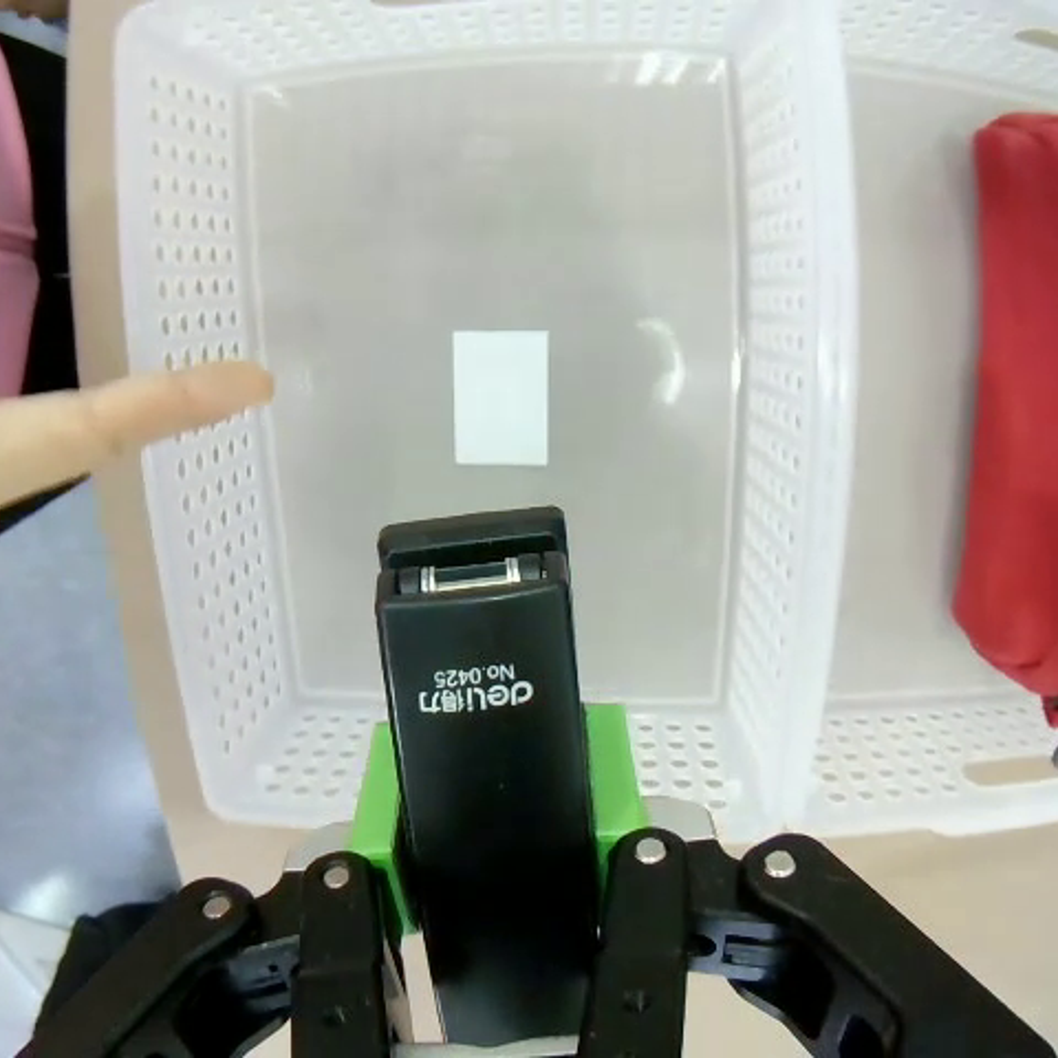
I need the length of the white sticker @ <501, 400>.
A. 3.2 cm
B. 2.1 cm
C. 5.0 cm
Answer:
C
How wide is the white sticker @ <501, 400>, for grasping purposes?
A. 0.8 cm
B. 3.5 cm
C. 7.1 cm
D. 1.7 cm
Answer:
B
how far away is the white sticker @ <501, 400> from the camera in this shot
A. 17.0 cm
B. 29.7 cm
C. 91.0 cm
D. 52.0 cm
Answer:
B
